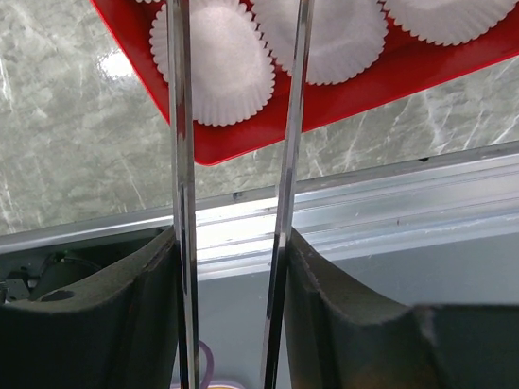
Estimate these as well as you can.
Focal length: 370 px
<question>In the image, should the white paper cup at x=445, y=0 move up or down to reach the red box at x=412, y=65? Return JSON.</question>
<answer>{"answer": "down"}</answer>
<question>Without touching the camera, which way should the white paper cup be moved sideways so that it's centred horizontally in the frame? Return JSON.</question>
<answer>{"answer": "left"}</answer>
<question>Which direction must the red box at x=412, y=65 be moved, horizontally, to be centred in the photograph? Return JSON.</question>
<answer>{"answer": "left"}</answer>
